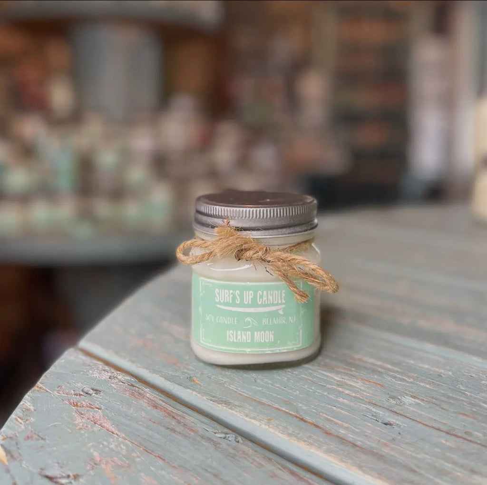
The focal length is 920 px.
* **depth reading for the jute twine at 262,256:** 0.520 m
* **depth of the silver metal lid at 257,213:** 0.525 m
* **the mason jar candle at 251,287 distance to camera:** 0.530 m
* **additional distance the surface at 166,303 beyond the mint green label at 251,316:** 0.132 m
